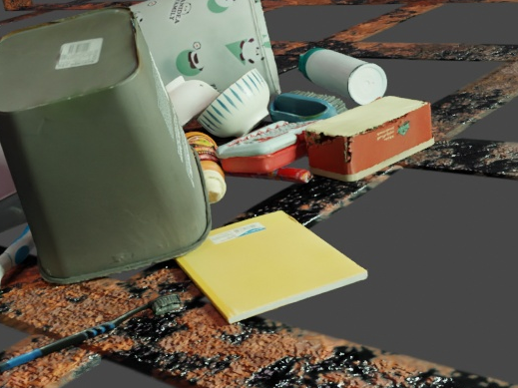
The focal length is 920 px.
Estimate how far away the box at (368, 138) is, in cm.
118.5
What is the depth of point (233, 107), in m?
1.325
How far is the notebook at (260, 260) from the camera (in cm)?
93.7
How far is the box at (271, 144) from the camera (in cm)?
120.2
